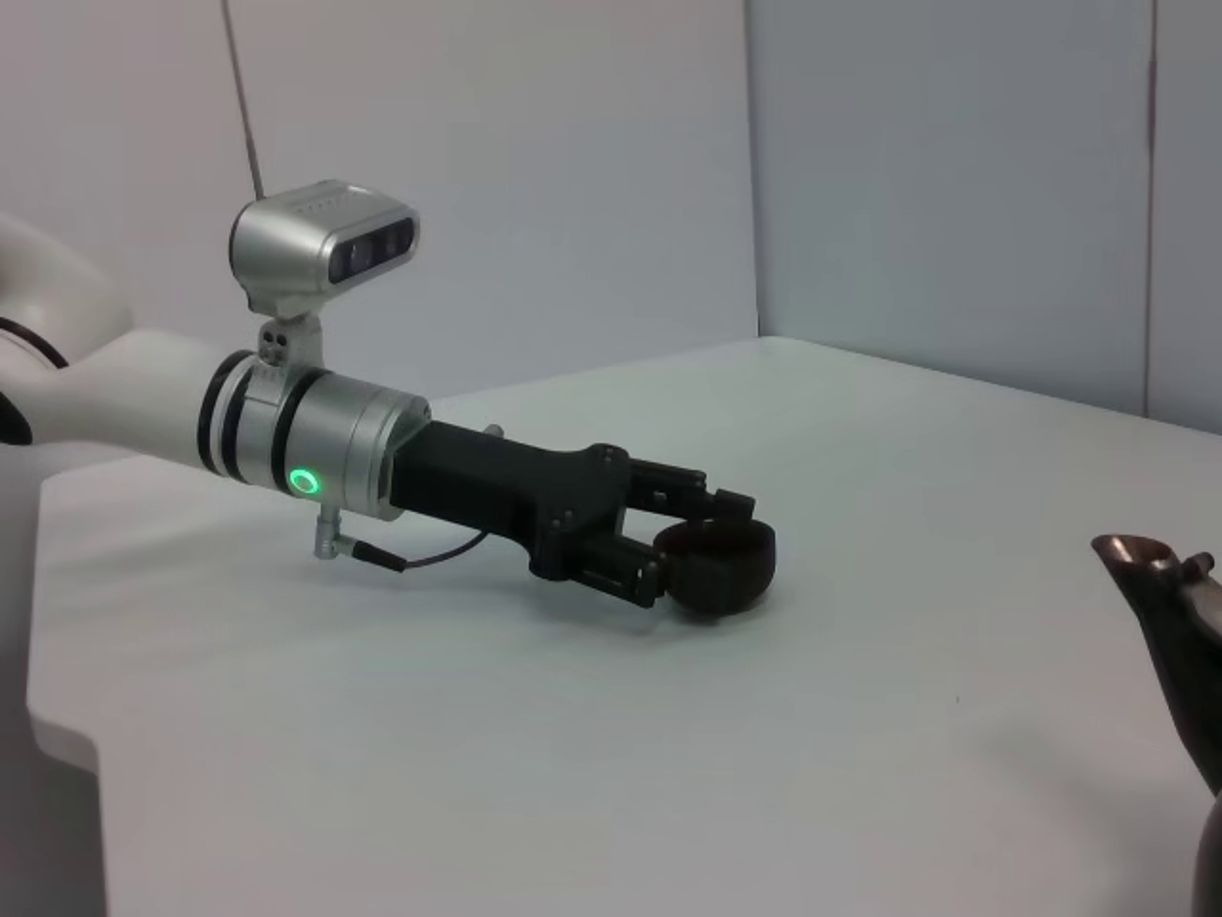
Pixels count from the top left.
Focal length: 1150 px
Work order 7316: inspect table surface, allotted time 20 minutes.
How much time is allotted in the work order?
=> 20 minutes
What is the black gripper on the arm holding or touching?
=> A small dark brown cup or bowl.
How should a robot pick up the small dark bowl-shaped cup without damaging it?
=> Grip it gently by opposite sides and keep it upright while lifting.
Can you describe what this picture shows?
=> A white and silver robot arm with a camera mounted on it reaches across a white table with its black gripper at a small dark round vessel, while part of another dark object with a spout-like tip shows at the right edge.
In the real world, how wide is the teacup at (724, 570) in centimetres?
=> 4.5
